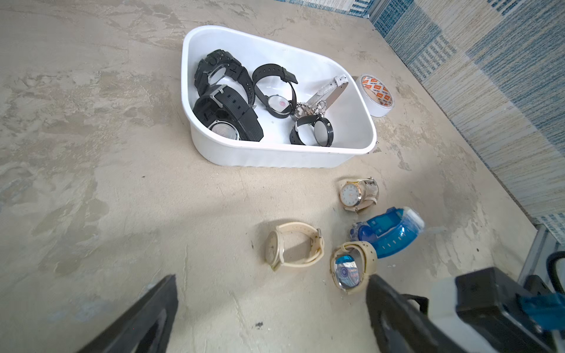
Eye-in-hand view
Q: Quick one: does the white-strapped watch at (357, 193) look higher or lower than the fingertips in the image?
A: higher
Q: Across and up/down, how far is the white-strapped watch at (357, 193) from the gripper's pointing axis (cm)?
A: right: 10.9 centimeters, then down: 5.2 centimeters
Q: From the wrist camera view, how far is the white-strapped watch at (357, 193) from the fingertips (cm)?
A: 19.6 centimeters
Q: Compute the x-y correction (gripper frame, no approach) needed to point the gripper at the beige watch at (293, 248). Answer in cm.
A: right: 2.3 centimeters, then down: 8.4 centimeters
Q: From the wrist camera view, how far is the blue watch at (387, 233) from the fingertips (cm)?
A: 16.6 centimeters
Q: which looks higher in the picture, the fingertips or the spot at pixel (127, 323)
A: the fingertips
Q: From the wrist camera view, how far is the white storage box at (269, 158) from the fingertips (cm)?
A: 13.2 centimeters
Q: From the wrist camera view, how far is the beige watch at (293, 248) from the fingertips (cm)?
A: 13.2 centimeters
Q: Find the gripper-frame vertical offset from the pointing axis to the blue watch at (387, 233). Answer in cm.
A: down: 6.1 centimeters
